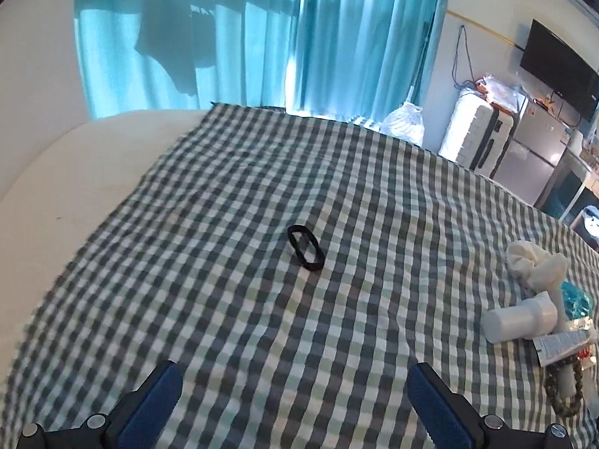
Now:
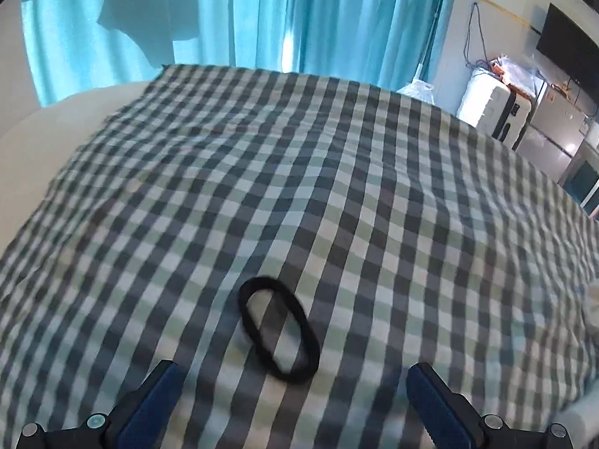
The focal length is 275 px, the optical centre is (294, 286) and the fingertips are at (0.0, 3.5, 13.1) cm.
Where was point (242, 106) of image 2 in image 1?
[273, 139]
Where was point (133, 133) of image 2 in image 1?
[201, 152]
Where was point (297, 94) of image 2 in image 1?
[308, 132]
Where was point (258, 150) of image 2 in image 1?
[287, 168]
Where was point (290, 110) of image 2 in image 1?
[304, 144]
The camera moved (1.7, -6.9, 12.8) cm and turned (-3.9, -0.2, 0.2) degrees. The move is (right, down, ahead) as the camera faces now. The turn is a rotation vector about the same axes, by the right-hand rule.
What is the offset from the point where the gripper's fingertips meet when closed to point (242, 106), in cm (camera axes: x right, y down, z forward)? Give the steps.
Match in image 1: (273, 139)
Lens distortion: too large to triangulate
Depth ≈ 20.3 cm
Right of the camera ≈ -4.6 cm
Down from the camera ≈ -16.0 cm
Offset = (right, down, depth) - fingertips = (-4.6, -16.0, 20.3) - (0.0, 3.5, 13.1) = (-4.6, -19.5, 7.2) cm
Between the fingers? no
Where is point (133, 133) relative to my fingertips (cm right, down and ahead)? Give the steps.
Match in image 1: (201, 152)
Lens distortion: too large to triangulate
Depth ≈ 18.2 cm
Right of the camera ≈ -14.0 cm
Down from the camera ≈ -13.4 cm
Offset = (right, down, depth) - fingertips = (-14.0, -13.4, 18.2) - (0.0, 3.5, 13.1) = (-14.0, -16.9, 5.1) cm
Between the fingers? no
